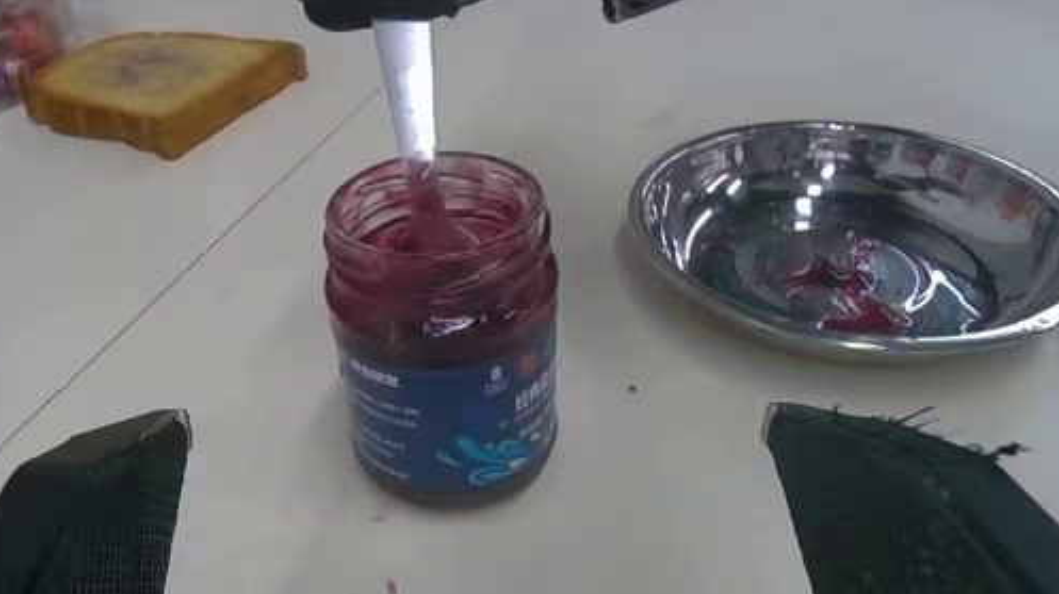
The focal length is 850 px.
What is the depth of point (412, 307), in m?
0.183
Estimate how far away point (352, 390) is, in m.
0.209
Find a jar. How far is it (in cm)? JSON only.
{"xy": [446, 335], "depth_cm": 18.6}
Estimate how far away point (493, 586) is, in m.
0.207
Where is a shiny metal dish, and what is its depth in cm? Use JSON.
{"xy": [840, 239], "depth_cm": 29.7}
